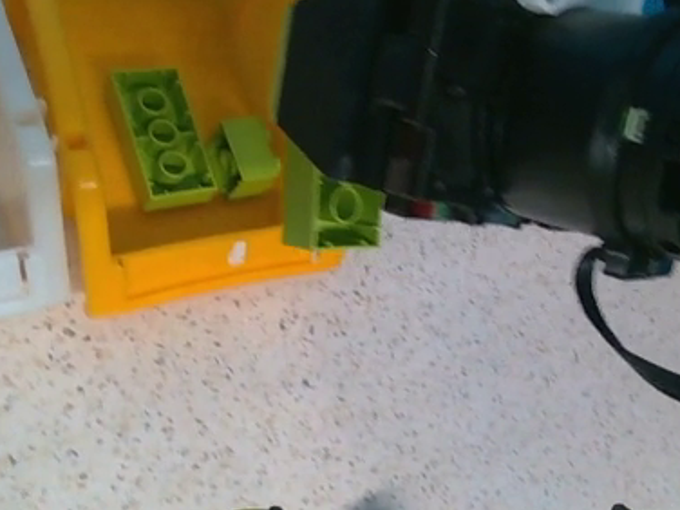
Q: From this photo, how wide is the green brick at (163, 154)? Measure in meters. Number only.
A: 0.035
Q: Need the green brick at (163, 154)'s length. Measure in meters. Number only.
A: 0.068
